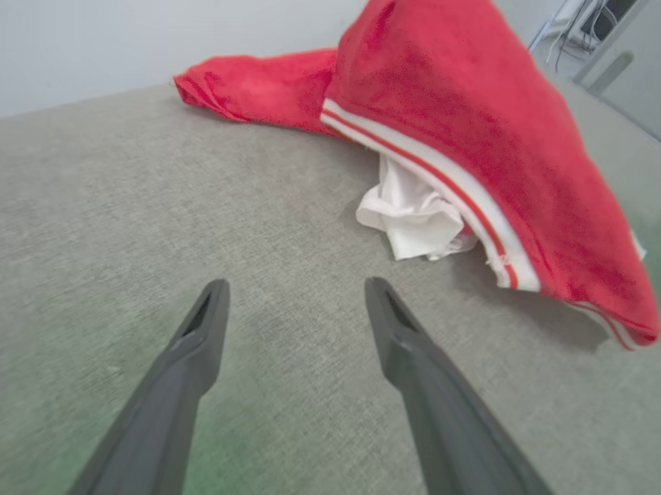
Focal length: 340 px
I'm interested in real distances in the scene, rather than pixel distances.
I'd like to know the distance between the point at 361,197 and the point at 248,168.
0.069 meters

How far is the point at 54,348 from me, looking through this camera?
0.117 meters

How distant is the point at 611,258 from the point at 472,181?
0.067 meters

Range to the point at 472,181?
0.172 meters

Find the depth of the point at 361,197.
0.203 meters

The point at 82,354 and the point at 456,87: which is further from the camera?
the point at 456,87

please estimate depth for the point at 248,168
0.196 meters

